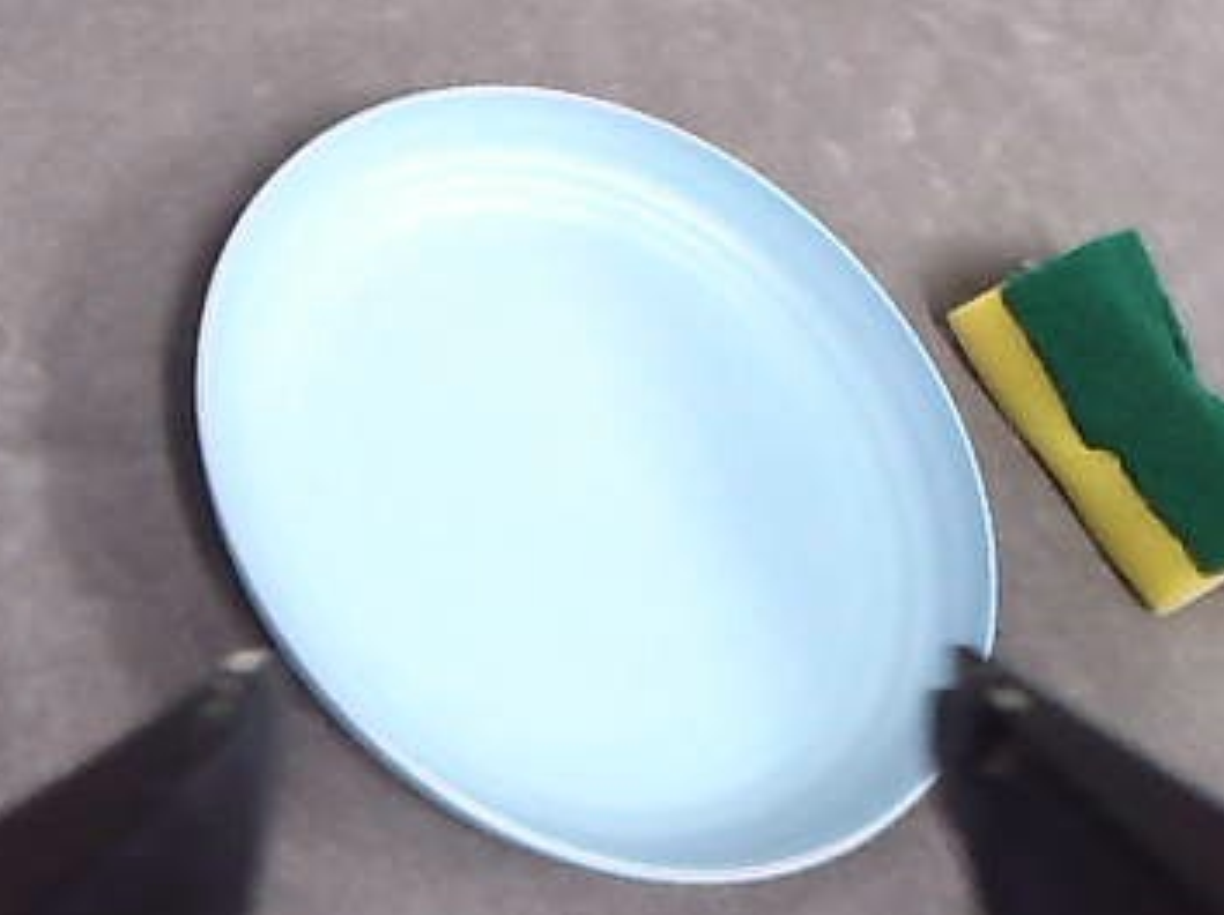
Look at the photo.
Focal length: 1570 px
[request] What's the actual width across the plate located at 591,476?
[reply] about 0.20 m
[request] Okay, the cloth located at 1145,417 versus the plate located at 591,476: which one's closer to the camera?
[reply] the plate
